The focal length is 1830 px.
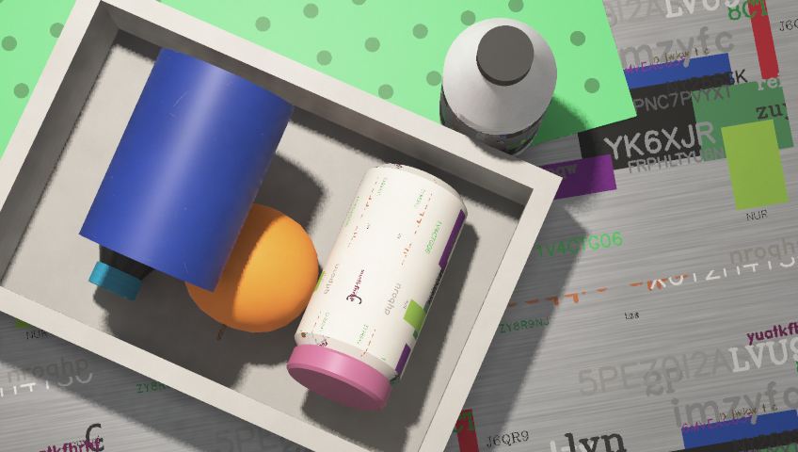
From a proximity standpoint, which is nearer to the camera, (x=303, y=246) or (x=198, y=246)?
(x=198, y=246)

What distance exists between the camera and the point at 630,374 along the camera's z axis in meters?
1.11

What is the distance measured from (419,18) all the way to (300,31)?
0.07 meters

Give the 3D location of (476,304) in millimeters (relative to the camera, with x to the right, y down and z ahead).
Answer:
(47, 48, 1115)

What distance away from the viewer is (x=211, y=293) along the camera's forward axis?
41.22 inches

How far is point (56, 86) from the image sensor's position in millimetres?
1058

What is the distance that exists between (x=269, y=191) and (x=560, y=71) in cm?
19.5

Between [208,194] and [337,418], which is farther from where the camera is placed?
[337,418]

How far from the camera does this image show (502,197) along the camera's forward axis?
1.12 metres

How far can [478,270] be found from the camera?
111.7cm

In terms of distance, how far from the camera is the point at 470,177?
1.11m

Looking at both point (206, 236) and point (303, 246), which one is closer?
point (206, 236)

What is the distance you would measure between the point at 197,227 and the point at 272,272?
0.259ft

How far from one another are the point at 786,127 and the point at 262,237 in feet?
1.11

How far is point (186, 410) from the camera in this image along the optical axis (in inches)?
43.76

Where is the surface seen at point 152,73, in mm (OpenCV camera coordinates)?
(-134, -83, 996)

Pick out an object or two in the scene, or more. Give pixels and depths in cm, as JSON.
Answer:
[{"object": "mug", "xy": [187, 169], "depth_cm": 97.1}]

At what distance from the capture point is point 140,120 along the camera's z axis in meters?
0.99
